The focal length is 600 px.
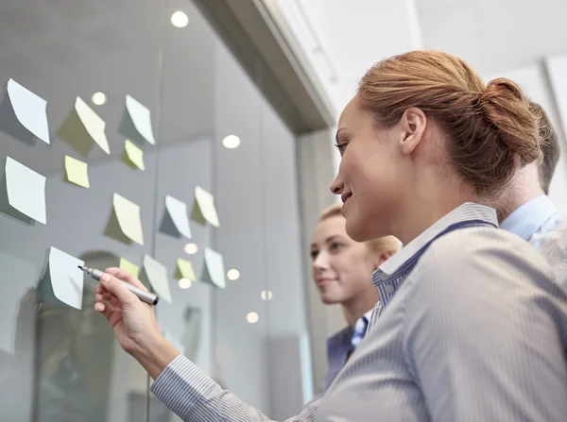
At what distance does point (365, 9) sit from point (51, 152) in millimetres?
1961

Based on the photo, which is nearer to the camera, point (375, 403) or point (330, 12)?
point (375, 403)

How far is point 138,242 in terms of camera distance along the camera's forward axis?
1.26 meters

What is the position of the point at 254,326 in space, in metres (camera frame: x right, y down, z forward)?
(-0.08, 0.34, 1.74)

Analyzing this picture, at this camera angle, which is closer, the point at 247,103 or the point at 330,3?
the point at 247,103

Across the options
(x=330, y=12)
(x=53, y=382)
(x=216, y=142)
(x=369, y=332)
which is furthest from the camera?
(x=330, y=12)

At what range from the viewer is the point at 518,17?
3064mm

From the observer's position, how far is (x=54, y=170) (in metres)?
1.07

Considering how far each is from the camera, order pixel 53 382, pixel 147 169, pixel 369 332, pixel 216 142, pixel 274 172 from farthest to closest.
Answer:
pixel 274 172 → pixel 216 142 → pixel 147 169 → pixel 53 382 → pixel 369 332

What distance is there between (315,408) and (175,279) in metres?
0.50

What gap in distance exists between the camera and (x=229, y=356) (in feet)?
5.13

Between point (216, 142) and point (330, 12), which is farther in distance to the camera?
point (330, 12)

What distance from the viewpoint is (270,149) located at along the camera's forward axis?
2162 mm

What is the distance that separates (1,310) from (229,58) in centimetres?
122

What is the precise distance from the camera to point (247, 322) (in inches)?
66.9

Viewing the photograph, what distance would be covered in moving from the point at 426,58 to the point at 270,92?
4.50 ft

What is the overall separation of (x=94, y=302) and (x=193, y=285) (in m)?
0.34

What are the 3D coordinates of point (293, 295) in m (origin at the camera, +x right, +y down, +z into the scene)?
(0.03, 0.30, 2.11)

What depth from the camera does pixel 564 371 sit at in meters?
0.55

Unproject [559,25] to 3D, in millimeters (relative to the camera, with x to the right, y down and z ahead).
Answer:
(1435, -962, 3102)

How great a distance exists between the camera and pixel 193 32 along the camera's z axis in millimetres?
1693

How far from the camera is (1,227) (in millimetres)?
937

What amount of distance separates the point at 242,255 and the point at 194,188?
12.2 inches
